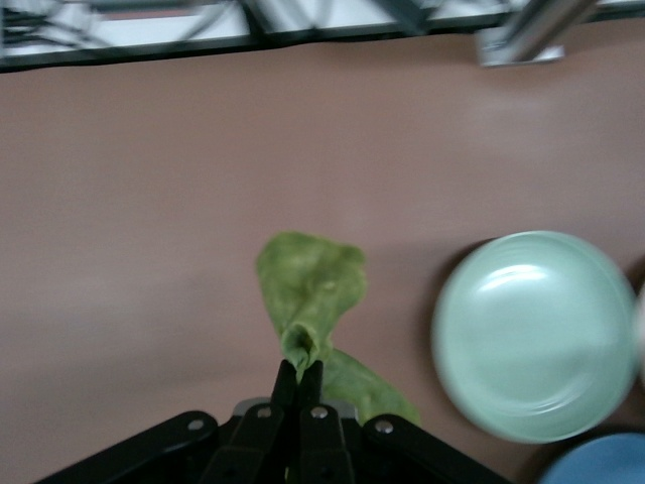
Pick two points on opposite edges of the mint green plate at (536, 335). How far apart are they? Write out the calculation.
Actual span ≈ 19.6 cm
Opposite edges: (533, 231), (533, 443)
Apparent span = 443 - 231 = 212 px
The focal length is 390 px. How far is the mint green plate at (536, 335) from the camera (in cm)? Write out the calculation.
Depth = focal length * actual span / apparent span = 390 * 19.6 / 212 = 36.1 cm
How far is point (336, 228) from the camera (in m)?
0.379
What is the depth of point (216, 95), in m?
0.381
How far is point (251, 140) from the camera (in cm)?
38.0
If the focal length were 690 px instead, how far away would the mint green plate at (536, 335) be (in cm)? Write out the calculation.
Depth = focal length * actual span / apparent span = 690 * 19.6 / 212 = 63.8 cm
